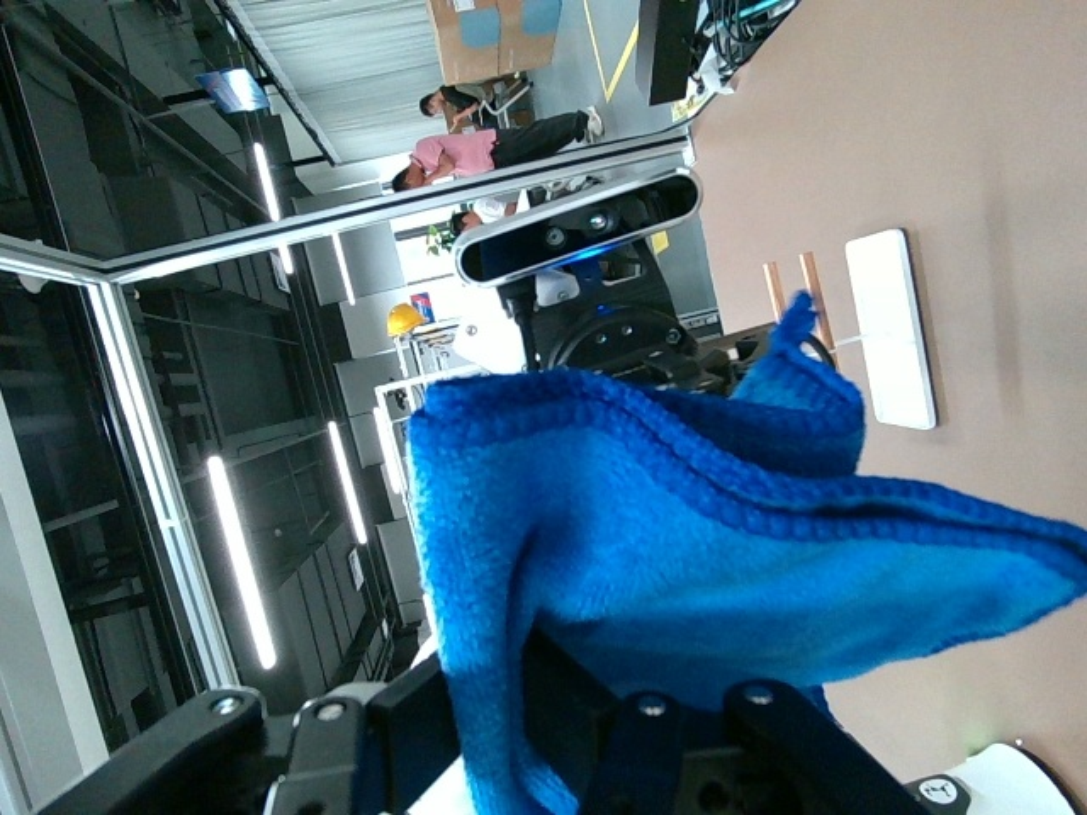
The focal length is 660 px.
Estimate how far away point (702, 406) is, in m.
0.130
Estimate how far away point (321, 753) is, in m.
0.097
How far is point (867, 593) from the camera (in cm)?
13.6
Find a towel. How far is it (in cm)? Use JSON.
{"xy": [697, 542], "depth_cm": 12.4}
